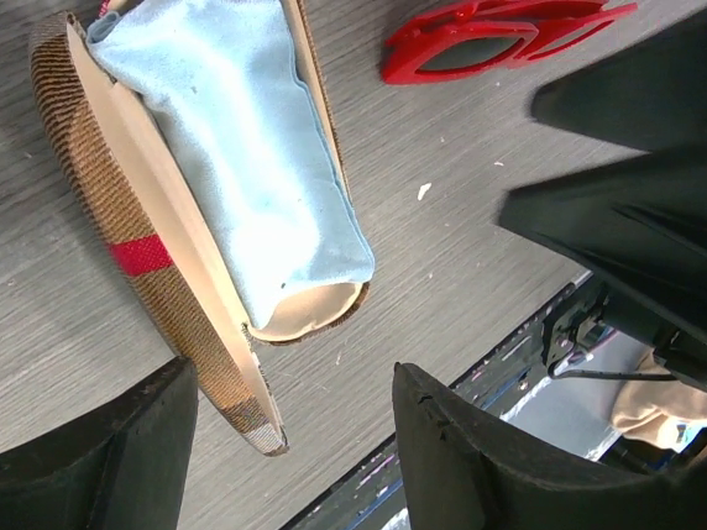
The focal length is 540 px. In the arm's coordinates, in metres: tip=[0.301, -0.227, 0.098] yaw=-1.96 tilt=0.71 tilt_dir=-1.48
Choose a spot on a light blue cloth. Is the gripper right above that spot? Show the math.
Light blue cloth: pixel (202, 52)
Spot straight below the gripper: (215, 299)
Offset right in the image ≈ 0.011 m, ignoring height (the point only appears left of the landing spot because of the viewpoint)
Offset up in the image ≈ 0.073 m
Image right, in the arm's axes = (cos(yaw), sin(yaw)) = (cos(-1.96), sin(-1.96)) = (-0.379, -0.925)
Image up, in the arm's axes = (-sin(yaw), cos(yaw)) = (0.925, -0.379)
Move = offset right × image right + offset up × image up = 0.011 × (-0.379, -0.925) + 0.073 × (0.925, -0.379) = (0.063, -0.038) m
Goal = tip + move = (0.301, -0.227) + (0.063, -0.038) = (0.364, -0.265) m
Distance to move = √(0.063² + (-0.038)²) = 0.074 m
Lined up (within 0.02 m)? 0.074 ≥ 0.02, so no
